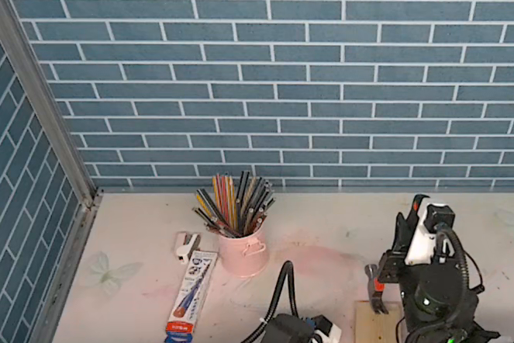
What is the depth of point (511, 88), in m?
1.071
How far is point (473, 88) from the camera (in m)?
1.073
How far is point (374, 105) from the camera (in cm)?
110.2
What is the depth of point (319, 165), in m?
1.225
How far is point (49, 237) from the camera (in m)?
1.130
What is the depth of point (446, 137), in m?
1.164
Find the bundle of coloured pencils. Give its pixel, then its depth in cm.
(229, 206), 104.4 cm
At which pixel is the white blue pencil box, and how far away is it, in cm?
(182, 320), 100.9 cm
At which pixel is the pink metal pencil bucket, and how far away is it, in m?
(242, 257), 1.032 m
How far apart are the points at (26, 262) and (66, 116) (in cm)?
29.7
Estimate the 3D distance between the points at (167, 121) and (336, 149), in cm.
34.2
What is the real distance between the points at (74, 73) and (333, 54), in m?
0.479
